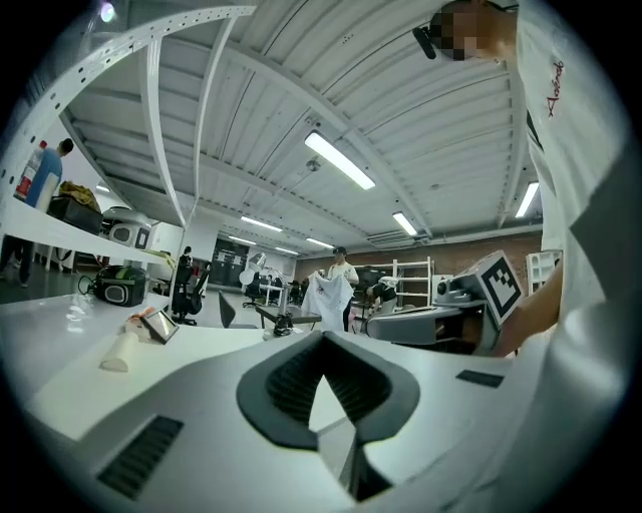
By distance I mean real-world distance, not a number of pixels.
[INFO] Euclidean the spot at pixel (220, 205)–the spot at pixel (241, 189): 1.35 metres
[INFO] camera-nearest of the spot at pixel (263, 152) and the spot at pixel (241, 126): the spot at pixel (241, 126)
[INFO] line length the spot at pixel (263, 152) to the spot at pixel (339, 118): 1.39 metres
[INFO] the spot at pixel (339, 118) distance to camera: 1.30 metres
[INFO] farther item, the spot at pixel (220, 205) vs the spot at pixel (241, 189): the spot at pixel (220, 205)
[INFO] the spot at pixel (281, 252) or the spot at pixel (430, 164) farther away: the spot at pixel (281, 252)
